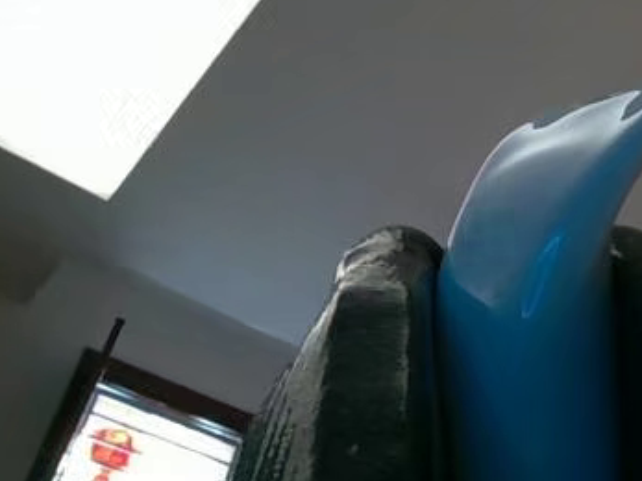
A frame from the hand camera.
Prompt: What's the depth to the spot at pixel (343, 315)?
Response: 7.3 centimeters

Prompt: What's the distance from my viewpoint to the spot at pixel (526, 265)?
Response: 7.3 centimeters

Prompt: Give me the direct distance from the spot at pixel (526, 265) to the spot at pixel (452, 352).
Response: 1.2 centimeters

